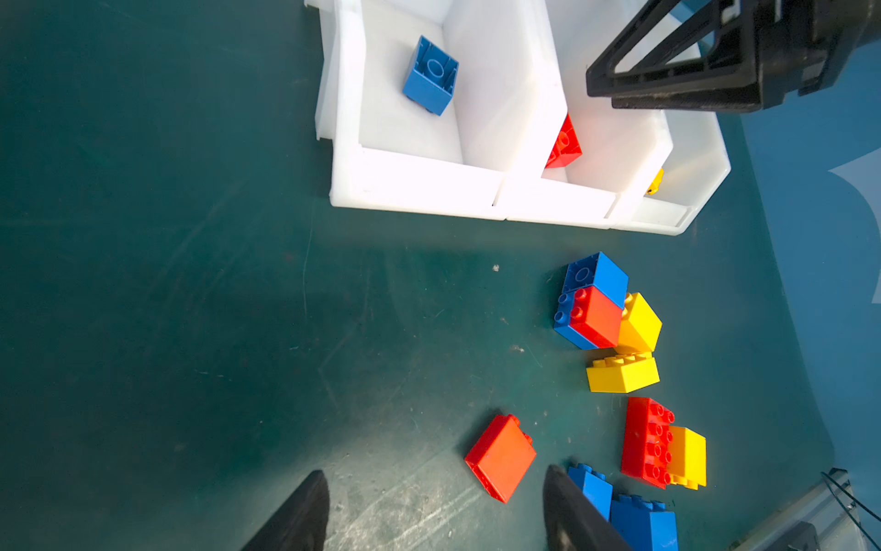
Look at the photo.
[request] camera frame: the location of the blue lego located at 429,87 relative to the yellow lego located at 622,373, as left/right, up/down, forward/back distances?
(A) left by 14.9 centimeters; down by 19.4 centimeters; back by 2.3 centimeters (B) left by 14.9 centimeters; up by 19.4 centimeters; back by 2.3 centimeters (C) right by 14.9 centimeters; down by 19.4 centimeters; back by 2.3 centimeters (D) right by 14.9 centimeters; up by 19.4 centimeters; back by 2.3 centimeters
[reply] (B) left by 14.9 centimeters; up by 19.4 centimeters; back by 2.3 centimeters
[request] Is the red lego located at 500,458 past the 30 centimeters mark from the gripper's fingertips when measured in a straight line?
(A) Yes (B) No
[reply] (B) No
